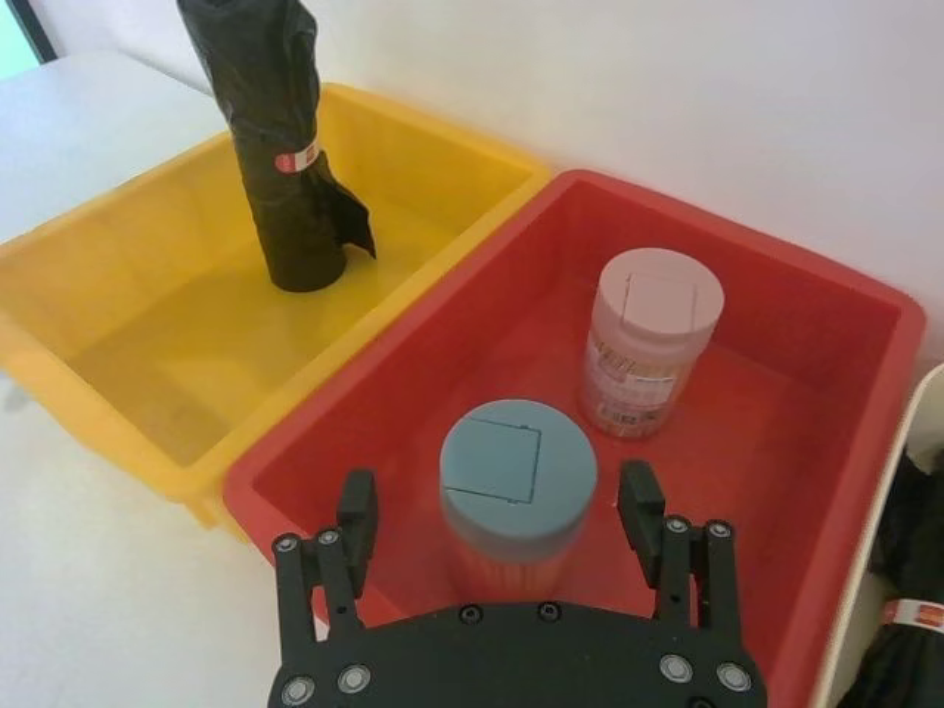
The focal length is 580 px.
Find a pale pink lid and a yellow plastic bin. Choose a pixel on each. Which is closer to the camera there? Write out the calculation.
Pale pink lid: at (654, 334), depth: about 22.1 cm
Yellow plastic bin: at (89, 251), depth: about 29.6 cm
Compare the depths: 22.1 < 29.6
Closer to the camera: pale pink lid
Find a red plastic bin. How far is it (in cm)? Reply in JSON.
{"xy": [826, 280], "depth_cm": 25.9}
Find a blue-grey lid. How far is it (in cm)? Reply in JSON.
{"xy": [518, 468], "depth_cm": 17.9}
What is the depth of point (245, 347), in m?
0.32
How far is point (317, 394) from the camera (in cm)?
21.4
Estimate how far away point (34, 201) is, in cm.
40.6
